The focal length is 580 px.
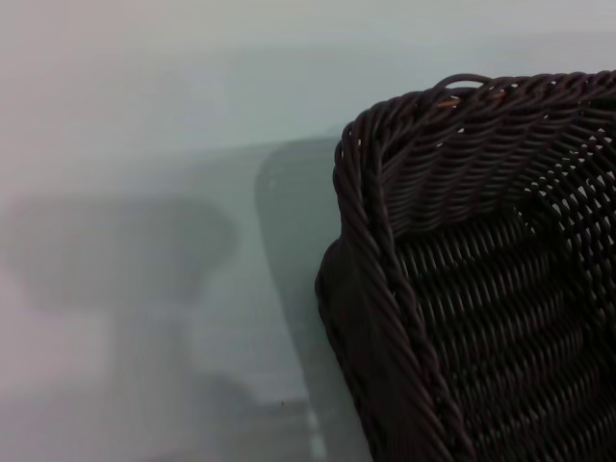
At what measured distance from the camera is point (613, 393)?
0.341 metres

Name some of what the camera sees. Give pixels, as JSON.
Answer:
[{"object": "brown basket", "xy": [462, 289]}]
